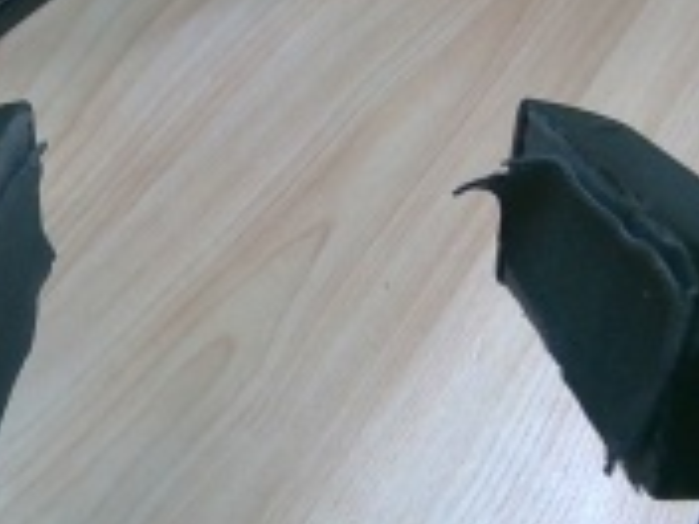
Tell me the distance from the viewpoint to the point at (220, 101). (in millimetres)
276 mm from the camera.

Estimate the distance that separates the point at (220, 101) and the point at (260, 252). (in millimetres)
The distance is about 56 mm.

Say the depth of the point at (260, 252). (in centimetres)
About 25.4 cm from the camera.

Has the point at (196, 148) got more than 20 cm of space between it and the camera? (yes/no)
yes

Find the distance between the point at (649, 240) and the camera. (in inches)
Roughly 3.3 in.

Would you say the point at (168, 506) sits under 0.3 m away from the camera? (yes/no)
yes

